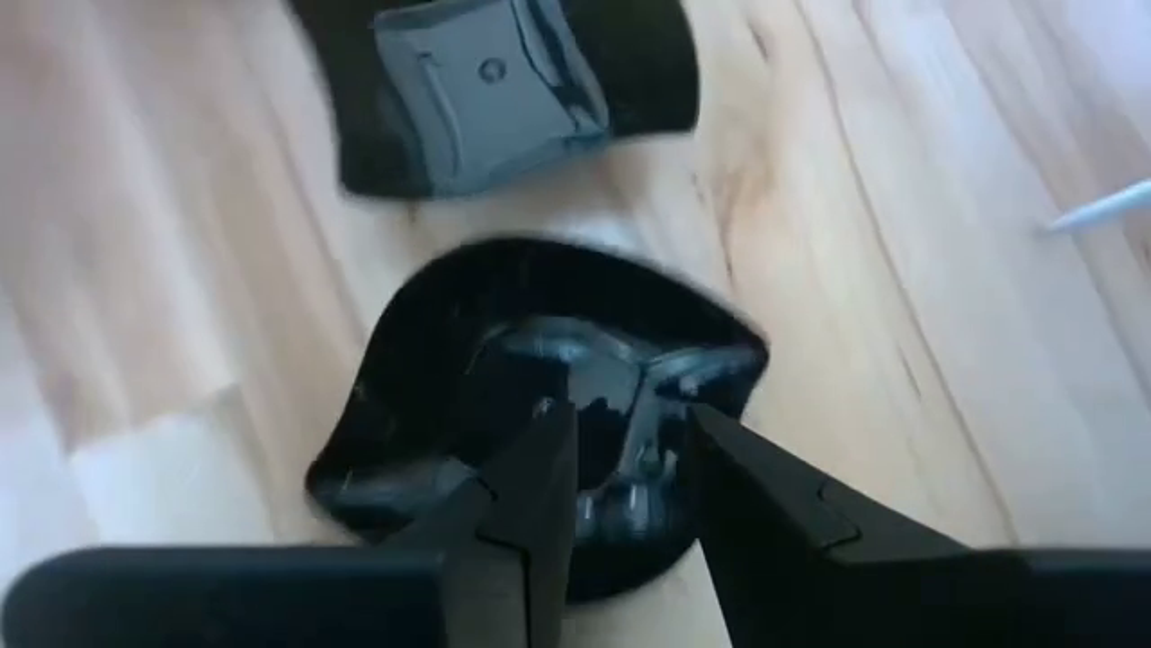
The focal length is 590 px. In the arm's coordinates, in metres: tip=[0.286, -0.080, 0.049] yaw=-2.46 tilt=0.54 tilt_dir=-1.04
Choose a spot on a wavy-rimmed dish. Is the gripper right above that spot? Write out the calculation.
Wavy-rimmed dish: at (432, 389)
Where the gripper would land: (607, 427)
Gap right in the picture ≈ -0.042 m
Gap up in the picture ≈ 0.008 m
Picture right, in the arm's axes = (cos(yaw), sin(yaw)) = (cos(-2.46), sin(-2.46)) = (-0.777, -0.630)
Picture up, in the arm's axes = (-sin(yaw), cos(yaw)) = (0.630, -0.777)
Move = gap right · picture right + gap up · picture up = -0.042 · (-0.777, -0.630) + 0.008 · (0.630, -0.777) = (0.038, 0.020) m
Target = tip + move = (0.286, -0.080) + (0.038, 0.020) = (0.324, -0.060) m
Length of the move = √(0.038² + 0.020²) = 0.043 m
Lined up (within 0.02 m)? 0.043 ≥ 0.02, so no
